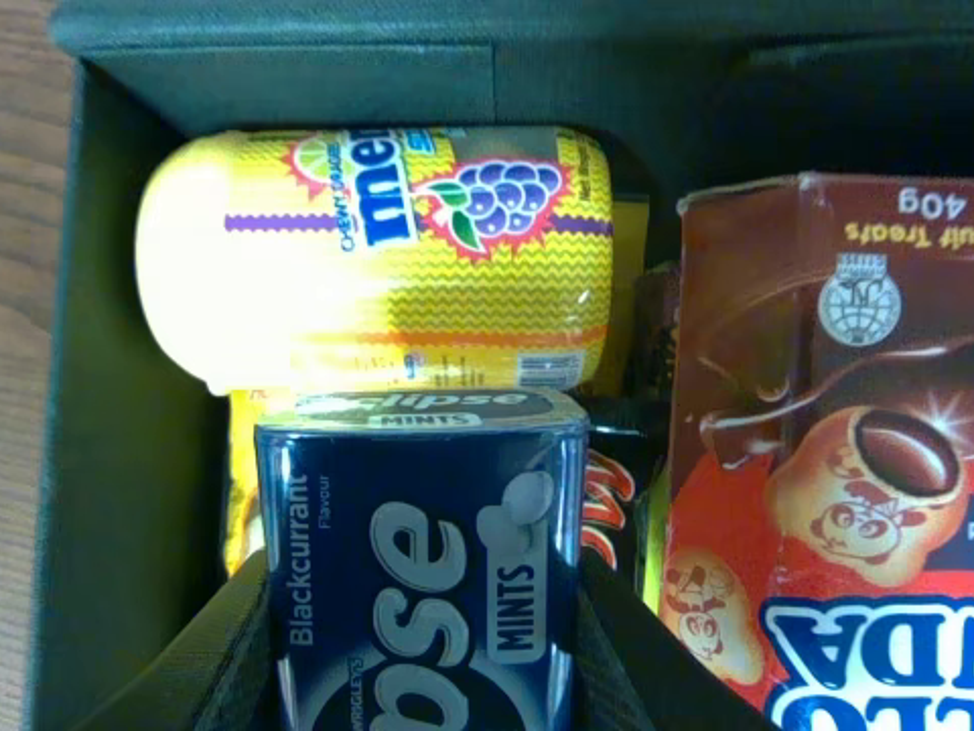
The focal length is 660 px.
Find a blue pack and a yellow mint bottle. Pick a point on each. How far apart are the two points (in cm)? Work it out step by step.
Blue pack: pixel (423, 484), depth: about 7.4 cm
Yellow mint bottle: pixel (368, 260), depth: about 12.0 cm
Offset across the image: about 3.3 cm
Depth offset = 12.0 - 7.4 = 4.6 cm
Distance = sqrt(offset across the image^2 + depth offset^2) = sqrt(3.3^2 + 4.6^2) = 5.7 cm
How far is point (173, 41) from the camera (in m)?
0.120
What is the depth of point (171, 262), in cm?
12.7
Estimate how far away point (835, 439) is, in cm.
9.6
